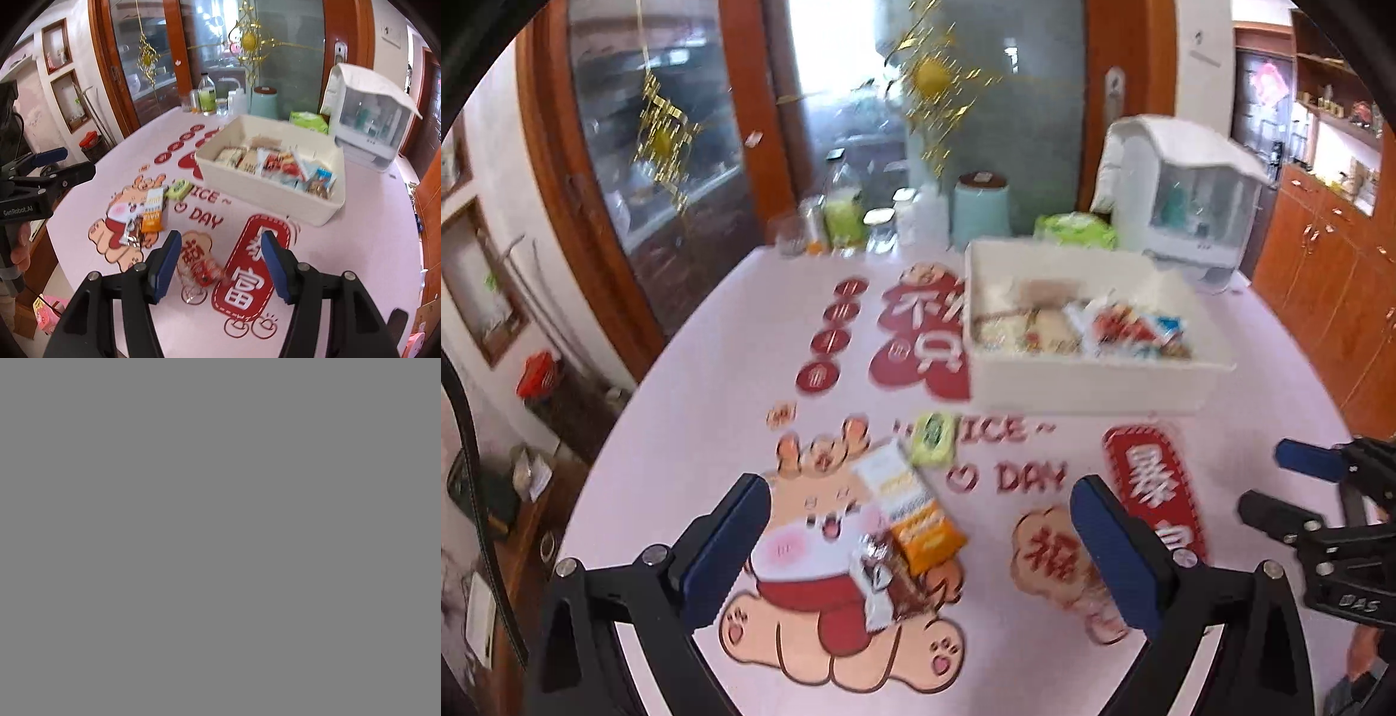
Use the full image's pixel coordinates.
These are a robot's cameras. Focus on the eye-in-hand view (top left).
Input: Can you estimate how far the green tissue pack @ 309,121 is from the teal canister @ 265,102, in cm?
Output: 16.7 cm
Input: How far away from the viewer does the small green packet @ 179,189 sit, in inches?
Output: 15.0 in
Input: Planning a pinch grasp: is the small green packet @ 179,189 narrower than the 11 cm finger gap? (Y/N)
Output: Y
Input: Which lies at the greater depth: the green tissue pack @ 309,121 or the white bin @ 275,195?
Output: the green tissue pack
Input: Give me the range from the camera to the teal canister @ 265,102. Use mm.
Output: 522 mm
